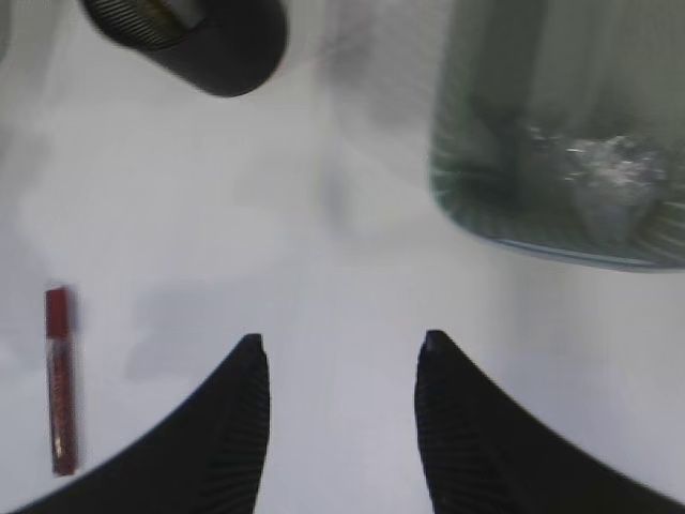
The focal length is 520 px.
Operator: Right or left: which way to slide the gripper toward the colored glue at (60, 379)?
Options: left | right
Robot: left
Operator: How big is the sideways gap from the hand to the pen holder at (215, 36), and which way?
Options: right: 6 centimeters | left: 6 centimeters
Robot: left: 6 centimeters
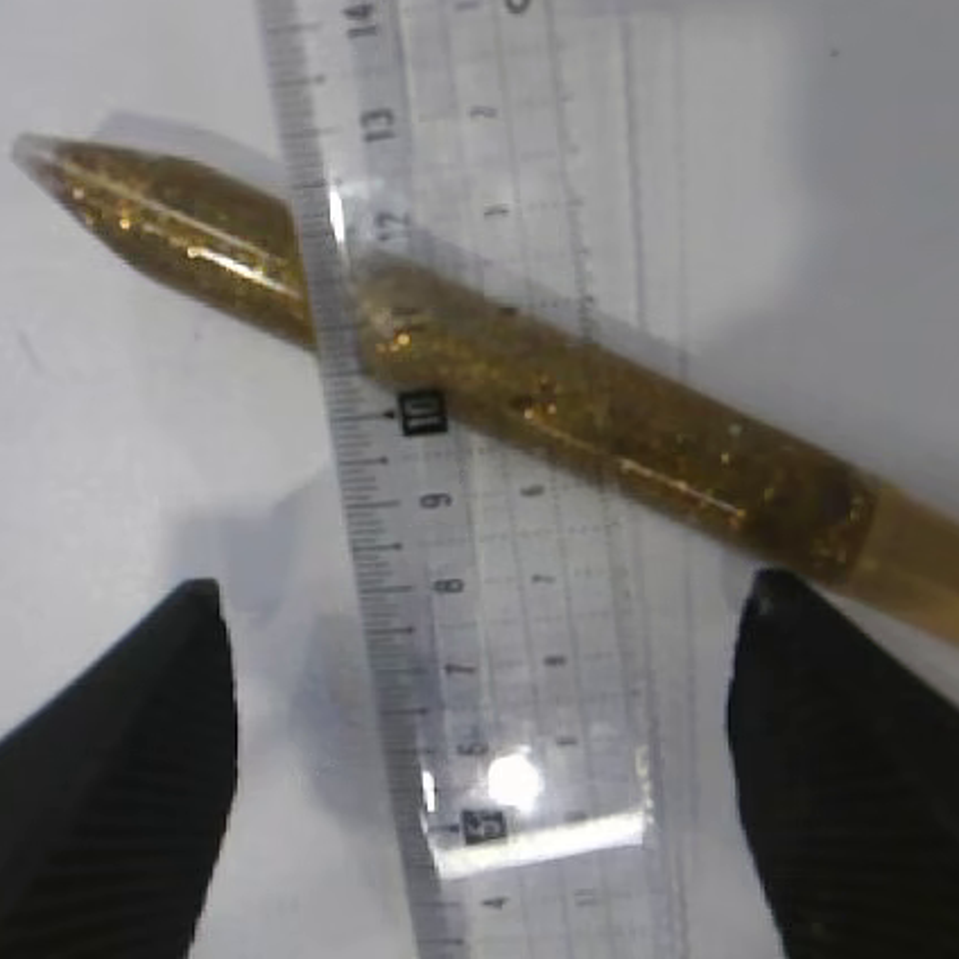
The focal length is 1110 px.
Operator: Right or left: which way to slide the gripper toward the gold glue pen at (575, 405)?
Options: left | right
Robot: right
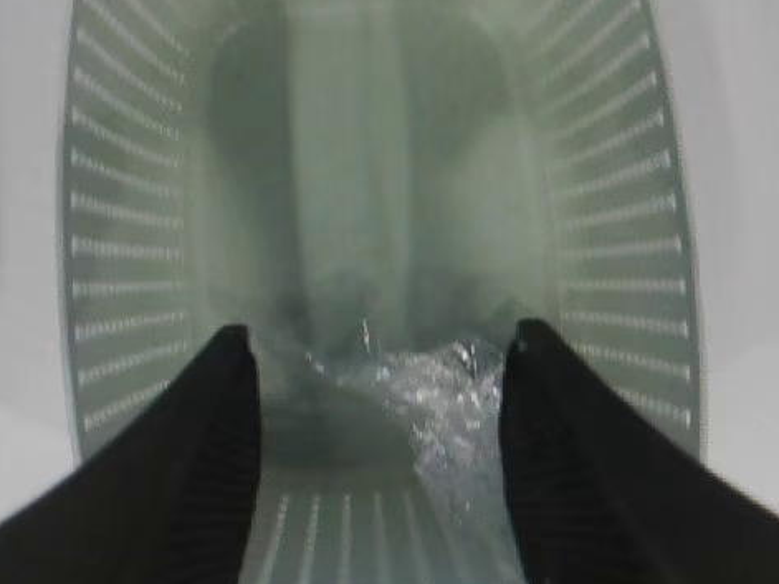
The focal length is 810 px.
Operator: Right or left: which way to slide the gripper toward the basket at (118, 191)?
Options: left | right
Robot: left
